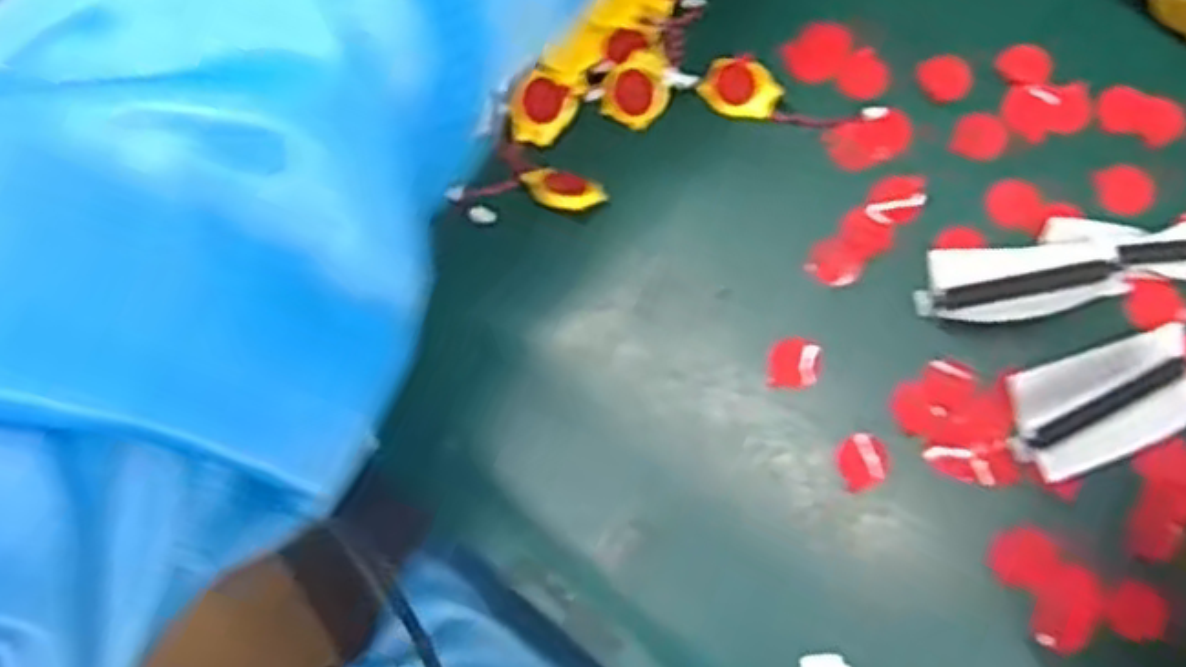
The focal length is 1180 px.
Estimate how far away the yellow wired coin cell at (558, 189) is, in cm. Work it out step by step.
Endpoints: (520, 184), (606, 201)
True size ≈ 2.8 cm
Apparent size = √((606 - 520)² + (201 - 184)²) = 88 px
Depth = focal length × true size / apparent size = 1180 × 2.8 / 88 = 37.5 cm
